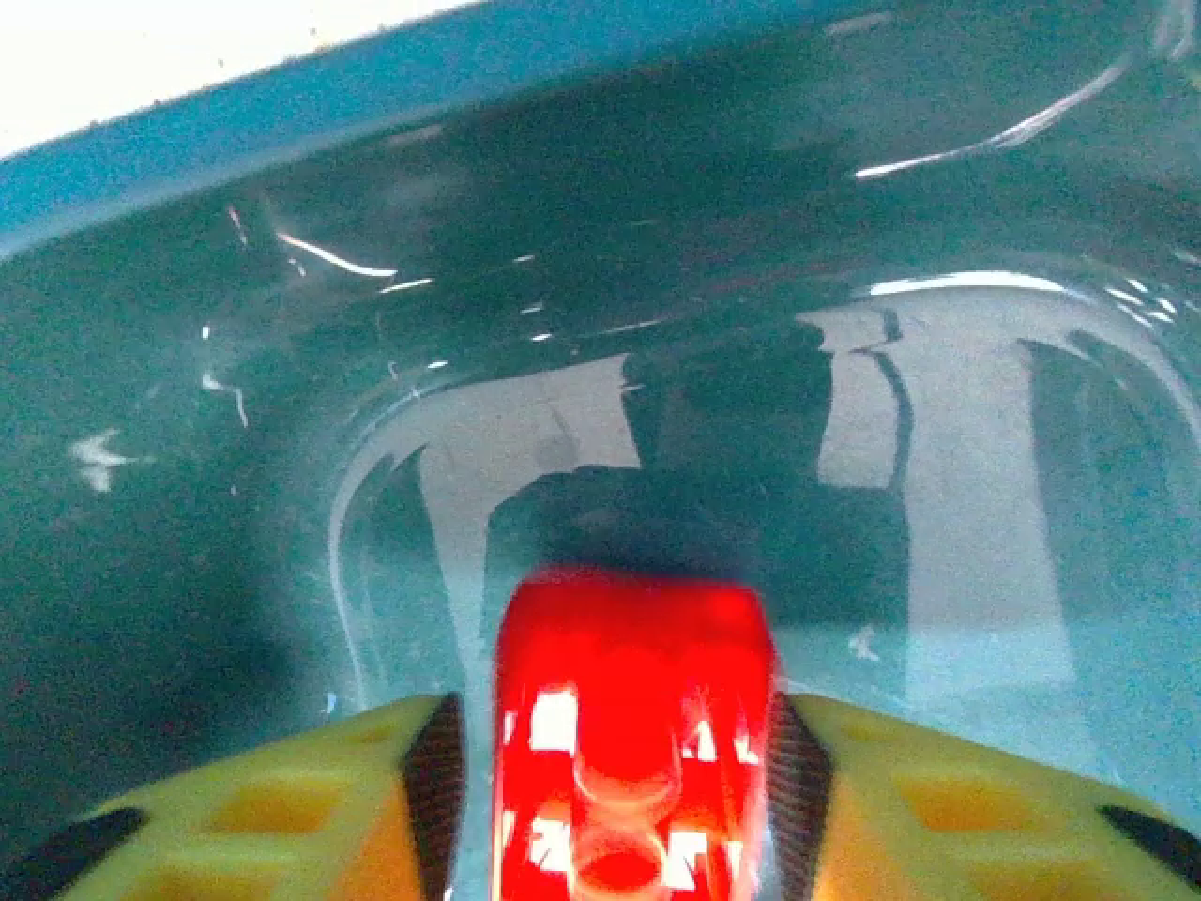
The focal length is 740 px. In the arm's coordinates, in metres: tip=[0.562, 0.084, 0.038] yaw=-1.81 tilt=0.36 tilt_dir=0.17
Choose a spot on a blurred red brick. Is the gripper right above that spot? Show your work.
Blurred red brick: at (635, 714)
Spot straight below the gripper: (614, 730)
Gap right in the image ≈ 0.004 m
Gap up in the image ≈ 0.007 m
Image right, in the arm's axes = (cos(yaw), sin(yaw)) = (cos(-1.81), sin(-1.81)) = (-0.237, -0.972)
Image up, in the arm's axes = (-sin(yaw), cos(yaw)) = (0.972, -0.237)
Move = gap right × image right + gap up × image up = 0.004 × (-0.237, -0.972) + 0.007 × (0.972, -0.237) = (0.006, -0.006) m
Goal = tip + move = (0.562, 0.084) + (0.006, -0.006) = (0.568, 0.078) m
Length of the move = √(0.006² + (-0.006)²) = 0.008 m
Lined up (within 0.02 m)? 0.008 < 0.02, so yes
